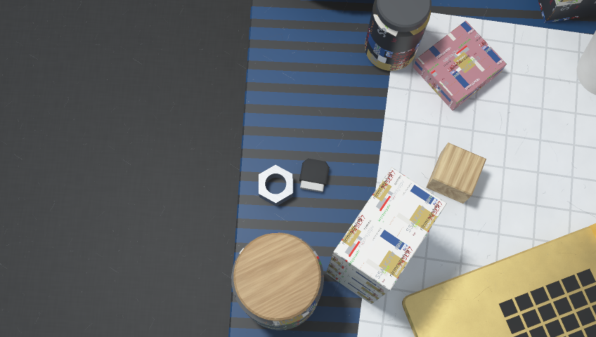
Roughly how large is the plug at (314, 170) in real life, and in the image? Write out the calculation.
Physical size ≈ 3.6 cm
Edge pixels: (311, 190), (316, 160)
Apparent size = sqrt((316 - 311)^2 + (190 - 160)^2) = 30 px
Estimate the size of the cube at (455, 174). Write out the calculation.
Physical size ≈ 5.7 cm
Edge pixels: (446, 196), (466, 150)
Apparent size = sqrt((466 - 446)^2 + (196 - 150)^2) = 50 px
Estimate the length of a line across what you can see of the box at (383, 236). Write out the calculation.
Physical size ≈ 6.0 cm
Edge pixels: (356, 218), (412, 255)
Apparent size = sqrt((412 - 356)^2 + (255 - 218)^2) = 67 px
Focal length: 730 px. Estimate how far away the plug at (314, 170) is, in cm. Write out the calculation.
Distance = focal length * physical size / apparent size = 730 * 3.6 / 30 = 87.6 cm
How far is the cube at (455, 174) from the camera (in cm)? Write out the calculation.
Distance = focal length * physical size / apparent size = 730 * 5.7 / 50 = 83.2 cm
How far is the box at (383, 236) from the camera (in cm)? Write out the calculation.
Distance = focal length * physical size / apparent size = 730 * 6.0 / 67 = 65.4 cm
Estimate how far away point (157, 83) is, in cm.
153.2
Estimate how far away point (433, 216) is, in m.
0.671
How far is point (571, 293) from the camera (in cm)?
80.8
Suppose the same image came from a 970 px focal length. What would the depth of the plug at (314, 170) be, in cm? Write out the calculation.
Distance = focal length * physical size / apparent size = 970 * 3.6 / 30 = 116.4 cm
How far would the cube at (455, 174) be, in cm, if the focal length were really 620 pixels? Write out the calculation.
Distance = focal length * physical size / apparent size = 620 * 5.7 / 50 = 70.7 cm
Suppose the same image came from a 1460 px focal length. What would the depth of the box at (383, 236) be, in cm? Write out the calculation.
Distance = focal length * physical size / apparent size = 1460 * 6.0 / 67 = 130.7 cm
